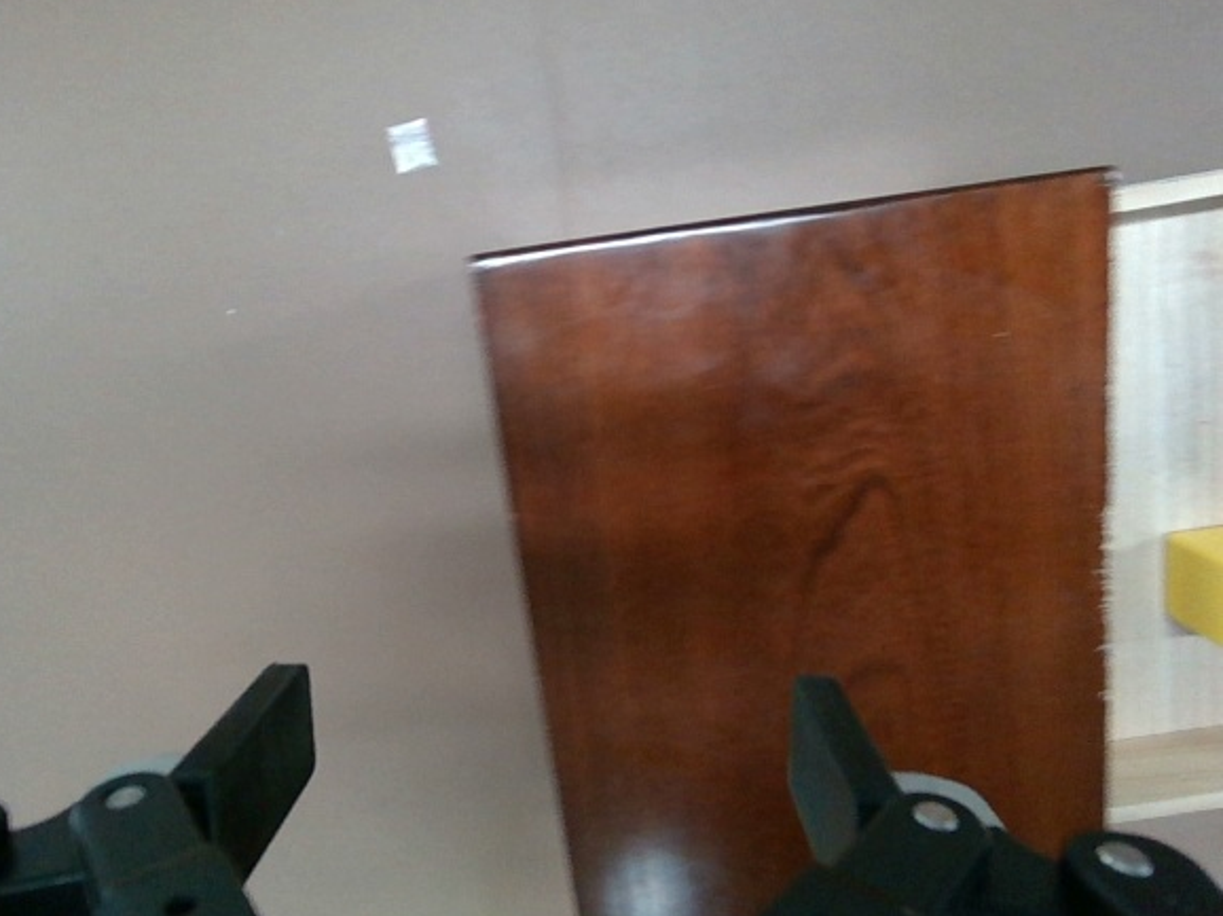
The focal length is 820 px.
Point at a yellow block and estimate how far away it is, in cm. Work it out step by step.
Position in the image: (1192, 551)
Opposite edges: (1194, 529), (1194, 629)
Size in the image = 629 − 529 = 100 px
True size ≈ 6.8 cm
Distance = focal length × true size / size in the image = 820 × 6.8 / 100 = 55.8 cm
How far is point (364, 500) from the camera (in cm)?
58.2
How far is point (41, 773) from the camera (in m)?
0.647
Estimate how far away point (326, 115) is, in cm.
52.4
